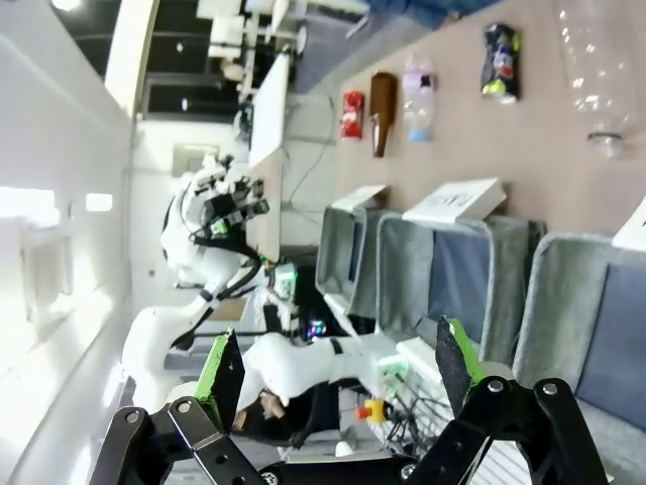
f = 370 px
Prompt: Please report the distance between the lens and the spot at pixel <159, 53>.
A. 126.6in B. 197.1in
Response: B

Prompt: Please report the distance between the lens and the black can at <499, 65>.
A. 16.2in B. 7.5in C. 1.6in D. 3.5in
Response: A

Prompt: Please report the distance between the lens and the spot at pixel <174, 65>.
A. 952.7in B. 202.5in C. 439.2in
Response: B

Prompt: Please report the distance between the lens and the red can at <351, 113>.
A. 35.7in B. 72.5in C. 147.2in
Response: A

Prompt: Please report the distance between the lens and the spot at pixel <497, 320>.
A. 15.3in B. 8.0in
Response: A

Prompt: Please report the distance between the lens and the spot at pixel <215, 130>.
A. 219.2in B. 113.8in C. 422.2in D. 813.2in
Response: A

